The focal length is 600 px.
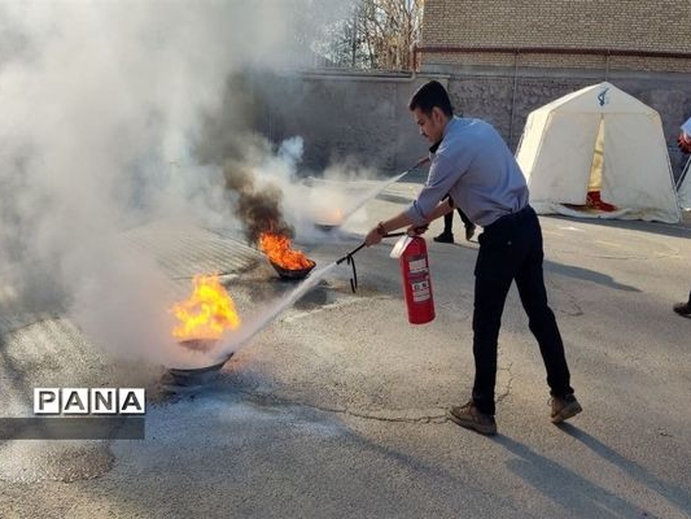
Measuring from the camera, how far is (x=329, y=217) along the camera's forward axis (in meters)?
8.81

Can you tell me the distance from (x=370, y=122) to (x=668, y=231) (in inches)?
347

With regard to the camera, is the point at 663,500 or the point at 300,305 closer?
the point at 663,500

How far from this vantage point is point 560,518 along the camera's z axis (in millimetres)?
2606

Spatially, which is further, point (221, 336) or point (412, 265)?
point (221, 336)

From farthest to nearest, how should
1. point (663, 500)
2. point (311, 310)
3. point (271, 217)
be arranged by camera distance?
point (271, 217) → point (311, 310) → point (663, 500)

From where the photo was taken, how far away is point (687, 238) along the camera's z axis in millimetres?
9200

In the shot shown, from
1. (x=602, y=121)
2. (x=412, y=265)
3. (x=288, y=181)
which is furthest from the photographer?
(x=288, y=181)

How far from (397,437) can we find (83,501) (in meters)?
1.53

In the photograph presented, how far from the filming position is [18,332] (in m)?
4.47

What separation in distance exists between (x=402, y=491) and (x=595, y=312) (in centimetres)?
344

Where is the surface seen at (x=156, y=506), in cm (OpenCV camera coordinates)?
(-81, 106, 259)

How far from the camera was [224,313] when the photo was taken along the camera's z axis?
4427 mm

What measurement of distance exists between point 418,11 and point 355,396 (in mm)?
23422

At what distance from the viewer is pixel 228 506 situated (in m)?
2.61

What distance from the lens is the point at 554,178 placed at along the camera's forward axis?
423 inches

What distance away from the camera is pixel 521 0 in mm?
15761

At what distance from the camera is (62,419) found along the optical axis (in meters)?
3.31

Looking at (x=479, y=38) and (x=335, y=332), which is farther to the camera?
(x=479, y=38)

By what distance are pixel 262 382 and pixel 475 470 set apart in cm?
146

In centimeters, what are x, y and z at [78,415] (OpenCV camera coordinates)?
(-148, 87, 336)

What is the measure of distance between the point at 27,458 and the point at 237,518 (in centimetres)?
116

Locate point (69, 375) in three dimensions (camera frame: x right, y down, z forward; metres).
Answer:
(-1.72, 0.72, 3.79)
